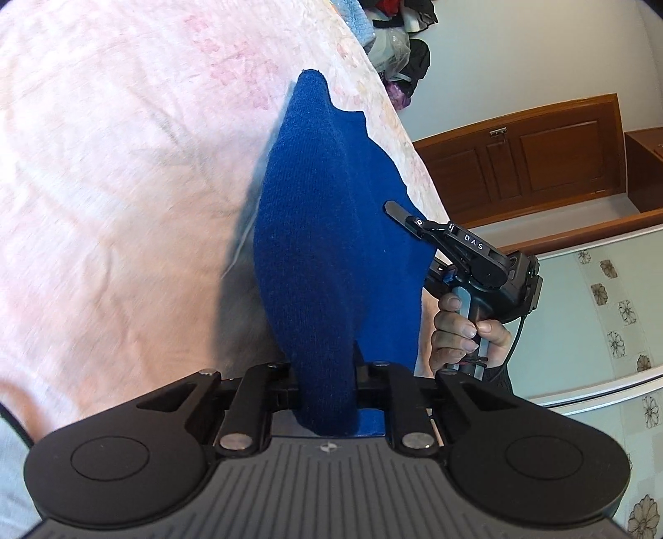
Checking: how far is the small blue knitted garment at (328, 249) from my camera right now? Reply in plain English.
The depth is 0.141 metres.

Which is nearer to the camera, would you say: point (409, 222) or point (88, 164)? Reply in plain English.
The closer one is point (88, 164).

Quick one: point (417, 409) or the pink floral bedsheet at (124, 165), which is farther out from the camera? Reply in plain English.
The more distant is the pink floral bedsheet at (124, 165).

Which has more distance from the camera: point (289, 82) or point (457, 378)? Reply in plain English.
Point (289, 82) sits farther back.

